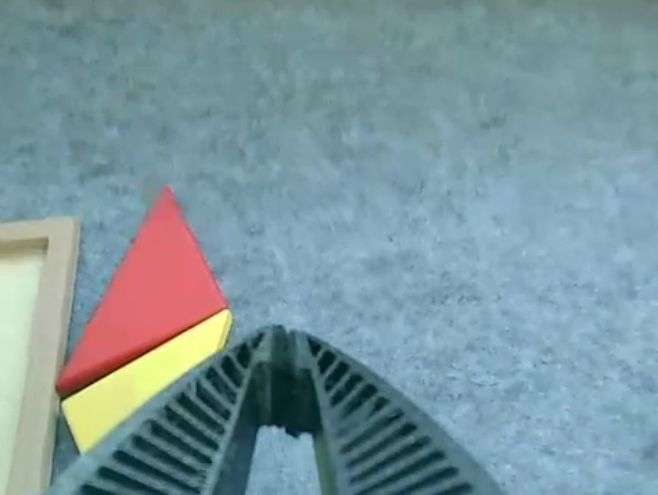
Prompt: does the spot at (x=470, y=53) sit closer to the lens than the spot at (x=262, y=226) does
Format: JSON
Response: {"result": false}

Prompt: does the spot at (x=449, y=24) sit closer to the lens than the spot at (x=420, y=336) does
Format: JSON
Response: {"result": false}

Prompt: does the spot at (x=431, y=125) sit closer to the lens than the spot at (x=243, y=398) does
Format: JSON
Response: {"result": false}

